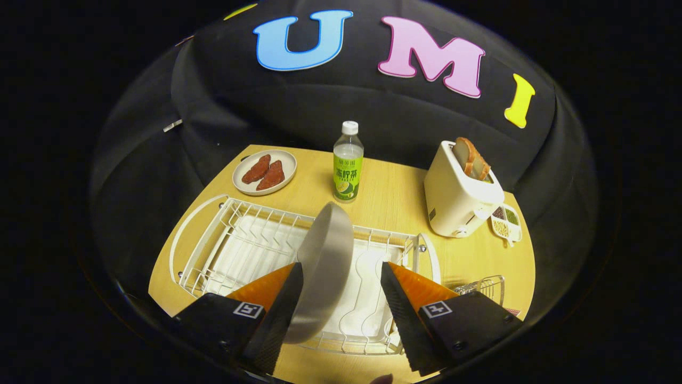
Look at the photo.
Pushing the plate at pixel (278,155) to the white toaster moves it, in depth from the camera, closer
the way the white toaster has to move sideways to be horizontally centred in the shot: left.
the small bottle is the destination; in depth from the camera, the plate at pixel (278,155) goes closer
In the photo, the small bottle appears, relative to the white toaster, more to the left.
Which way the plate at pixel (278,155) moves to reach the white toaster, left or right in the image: right.
